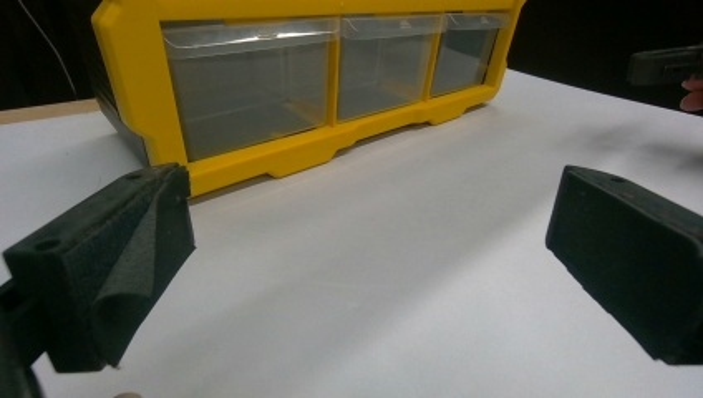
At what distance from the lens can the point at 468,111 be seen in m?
0.427

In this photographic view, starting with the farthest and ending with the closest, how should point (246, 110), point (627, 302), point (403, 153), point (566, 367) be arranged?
point (403, 153) → point (246, 110) → point (566, 367) → point (627, 302)

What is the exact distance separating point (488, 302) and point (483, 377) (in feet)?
0.142

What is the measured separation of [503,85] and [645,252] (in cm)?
52.5

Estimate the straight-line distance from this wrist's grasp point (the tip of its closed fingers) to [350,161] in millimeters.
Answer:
196

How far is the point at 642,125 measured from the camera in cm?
43.6

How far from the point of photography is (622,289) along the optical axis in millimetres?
74

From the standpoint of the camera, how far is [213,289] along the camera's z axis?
0.179 m

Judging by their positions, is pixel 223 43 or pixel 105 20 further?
pixel 223 43

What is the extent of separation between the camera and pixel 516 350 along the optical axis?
16.4cm

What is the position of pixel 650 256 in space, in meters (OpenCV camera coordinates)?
(0.056, 0.011, 0.067)

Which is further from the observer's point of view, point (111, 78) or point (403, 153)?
point (403, 153)

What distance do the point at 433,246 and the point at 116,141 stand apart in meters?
0.268

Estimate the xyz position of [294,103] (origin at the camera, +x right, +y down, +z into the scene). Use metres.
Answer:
(-0.042, -0.069, 0.261)

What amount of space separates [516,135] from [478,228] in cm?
18.8

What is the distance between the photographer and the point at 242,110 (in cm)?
23.5

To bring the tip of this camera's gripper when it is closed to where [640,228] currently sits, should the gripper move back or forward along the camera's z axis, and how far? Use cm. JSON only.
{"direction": "back", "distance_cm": 3.9}

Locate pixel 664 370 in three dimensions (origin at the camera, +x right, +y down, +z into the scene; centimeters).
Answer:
(14.0, 7.7, 16.1)

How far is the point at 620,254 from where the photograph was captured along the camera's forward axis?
7.4cm

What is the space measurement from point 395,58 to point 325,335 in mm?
238

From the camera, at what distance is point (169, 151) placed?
8.07 inches

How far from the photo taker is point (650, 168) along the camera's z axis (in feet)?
1.102

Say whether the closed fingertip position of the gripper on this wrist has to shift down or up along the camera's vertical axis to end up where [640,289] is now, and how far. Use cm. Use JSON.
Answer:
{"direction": "down", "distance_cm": 2.2}

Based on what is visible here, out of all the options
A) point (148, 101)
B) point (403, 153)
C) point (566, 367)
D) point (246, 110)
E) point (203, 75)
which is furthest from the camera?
point (403, 153)

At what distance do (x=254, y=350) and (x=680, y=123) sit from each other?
1.865 ft

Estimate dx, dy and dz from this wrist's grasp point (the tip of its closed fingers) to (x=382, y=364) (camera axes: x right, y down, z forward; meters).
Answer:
(0.008, 0.075, 0.046)

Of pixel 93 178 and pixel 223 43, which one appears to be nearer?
pixel 223 43
